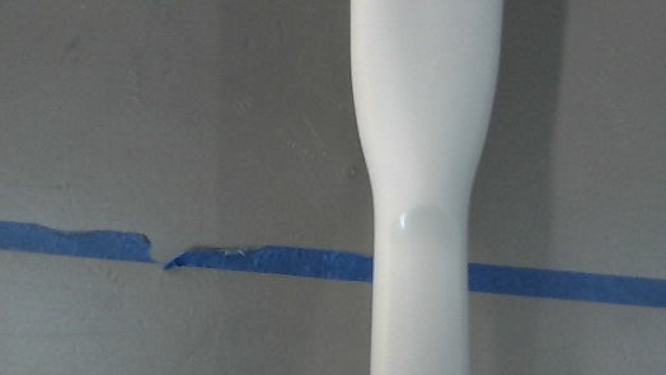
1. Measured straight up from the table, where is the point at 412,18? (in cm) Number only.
5.2
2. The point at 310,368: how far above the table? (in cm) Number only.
0.0
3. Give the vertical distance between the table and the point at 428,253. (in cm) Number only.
5.5
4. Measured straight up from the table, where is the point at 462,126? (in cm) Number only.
4.9
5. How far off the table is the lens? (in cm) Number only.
20.0
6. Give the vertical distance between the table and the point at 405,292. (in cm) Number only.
5.7
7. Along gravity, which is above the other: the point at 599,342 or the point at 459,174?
point at 459,174
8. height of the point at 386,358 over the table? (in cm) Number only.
5.9
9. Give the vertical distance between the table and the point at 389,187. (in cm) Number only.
5.0
